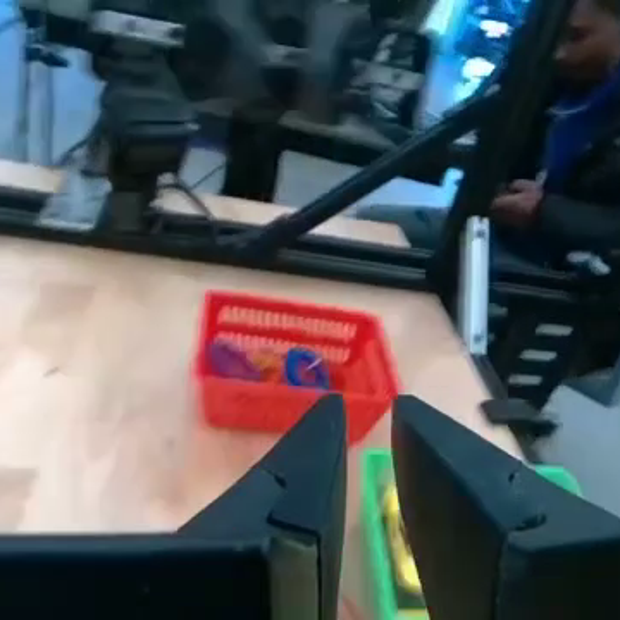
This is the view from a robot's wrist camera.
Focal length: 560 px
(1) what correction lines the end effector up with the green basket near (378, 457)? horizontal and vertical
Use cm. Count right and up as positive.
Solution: [2.6, -15.1]
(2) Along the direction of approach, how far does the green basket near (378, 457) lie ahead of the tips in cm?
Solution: 20.7
